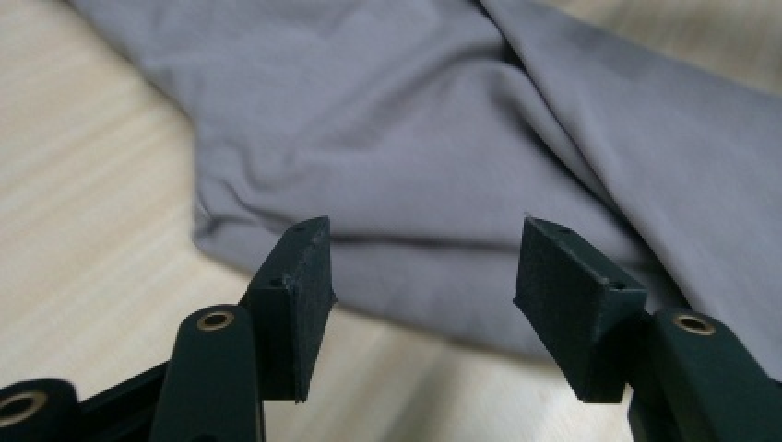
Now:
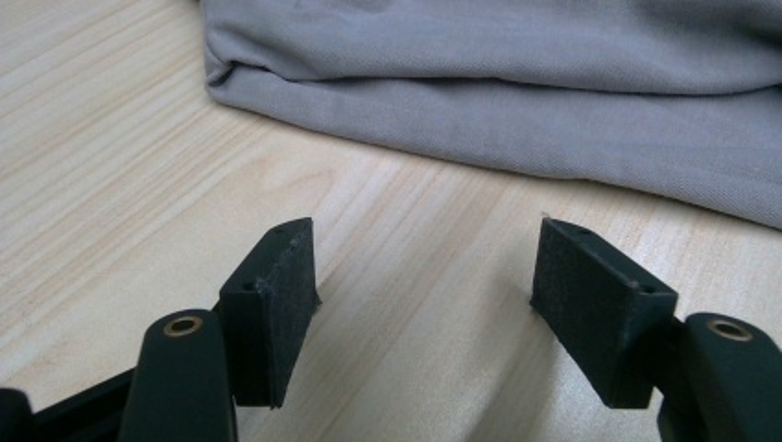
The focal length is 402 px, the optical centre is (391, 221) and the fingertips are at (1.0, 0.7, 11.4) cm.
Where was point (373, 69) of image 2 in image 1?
[359, 233]
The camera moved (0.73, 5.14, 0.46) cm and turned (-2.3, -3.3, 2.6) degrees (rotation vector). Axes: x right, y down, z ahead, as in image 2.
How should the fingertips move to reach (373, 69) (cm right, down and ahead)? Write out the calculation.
Same point in image 1: (359, 233)
Lens distortion: small
With the camera's turn undone = (359, 233) rotated by (2.3, 3.3, -2.6) degrees = (382, 218)
Shift in y = 218 - 69 = 149 px
Pixels from centre = 218 - 221 = -3 px
Depth = (focal length · move down - pixels from centre · move ahead) / shift = (402 · 5.14 - (-3) · 0.46) / 149 = (2066.28 - (-1.38)) / 149 = 2067.66 / 149 = 13.9 cm
Right of the camera = (x - centre x) · depth / focal length = (373 - 391) · 13.9 / 402 = -0.6 cm
Down from the camera = (y - centre y) · depth / focal length = (69 - 221) · 13.9 / 402 = -5.3 cm
From the fingertips = (right, down, depth) - fingertips = (-0.6, -5.3, 13.9) - (1.0, 0.7, 11.4) = (-1.6, -6.0, 2.5) cm
Between the fingers? no
